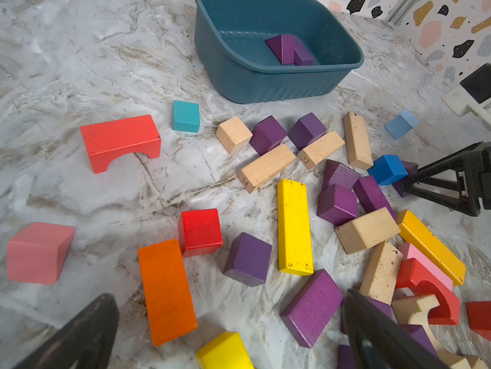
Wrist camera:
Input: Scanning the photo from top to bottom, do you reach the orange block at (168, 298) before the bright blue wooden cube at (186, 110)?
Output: No.
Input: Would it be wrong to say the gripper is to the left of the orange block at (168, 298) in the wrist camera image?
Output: Yes.
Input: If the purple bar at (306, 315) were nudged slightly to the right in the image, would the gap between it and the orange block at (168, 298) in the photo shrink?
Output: No.
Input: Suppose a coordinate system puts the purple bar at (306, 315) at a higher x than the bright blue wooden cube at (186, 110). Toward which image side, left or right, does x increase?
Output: Right.
